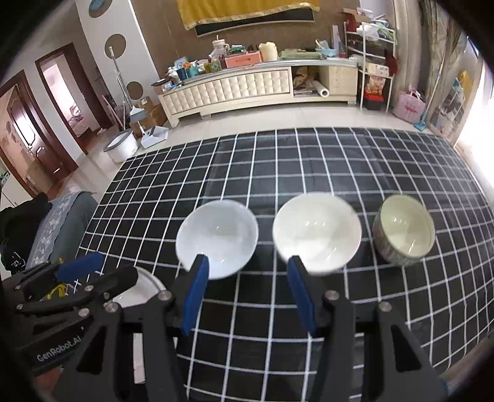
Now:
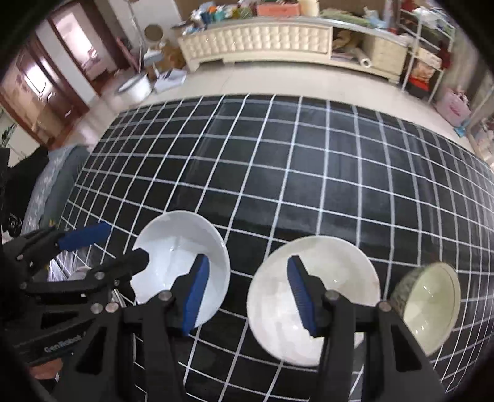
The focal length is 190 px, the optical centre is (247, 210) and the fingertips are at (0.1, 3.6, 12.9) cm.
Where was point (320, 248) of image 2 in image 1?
[310, 205]
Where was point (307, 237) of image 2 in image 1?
[300, 197]
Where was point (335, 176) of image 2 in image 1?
[310, 173]
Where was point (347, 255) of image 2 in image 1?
[329, 205]
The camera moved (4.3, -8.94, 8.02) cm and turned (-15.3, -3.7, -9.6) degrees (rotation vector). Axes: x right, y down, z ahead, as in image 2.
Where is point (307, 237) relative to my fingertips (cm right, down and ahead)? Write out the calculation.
In image 1: (300, 197)
Lens distortion: small
With the camera's turn undone = (300, 197) rotated by (15.3, 3.7, 9.6) degrees = (323, 154)
Disparity in y = 154 − 237 = -83 px
Pixels from centre = 154 − 210 = -56 px
Depth = (focal length × move down − pixels from centre × move ahead) / disparity = (190 × (-8.94) − (-56) × 8.02) / (-83) = (-1698.6 − (-449.12)) / (-83) = -1249.48 / (-83) = 15.1 cm
Right of the camera ≈ 5.0 cm
Down from the camera ≈ 2.3 cm
From the fingertips = (right, down, depth) − fingertips = (5.0, 2.3, 15.1) − (0.1, 3.6, 12.9) = (4.9, -1.3, 2.2) cm
Would the fingertips close on that exact spot? no
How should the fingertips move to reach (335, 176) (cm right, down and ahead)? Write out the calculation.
In image 1: (310, 173)
Lens distortion: small
With the camera's turn undone = (310, 173) rotated by (15.3, 3.7, 9.6) degrees = (341, 128)
Disparity in y = 128 − 176 = -48 px
Pixels from centre = 128 − 210 = -82 px
Depth = (focal length × move down − pixels from centre × move ahead) / disparity = (190 × (-8.94) − (-82) × 8.02) / (-48) = (-1698.6 − (-657.64)) / (-48) = -1040.96 / (-48) = 21.7 cm
Right of the camera ≈ 11.0 cm
Down from the camera ≈ -4.3 cm
From the fingertips = (right, down, depth) − fingertips = (11.0, -4.3, 21.7) − (0.1, 3.6, 12.9) = (10.9, -7.9, 8.8) cm
Would the fingertips close on that exact spot? no
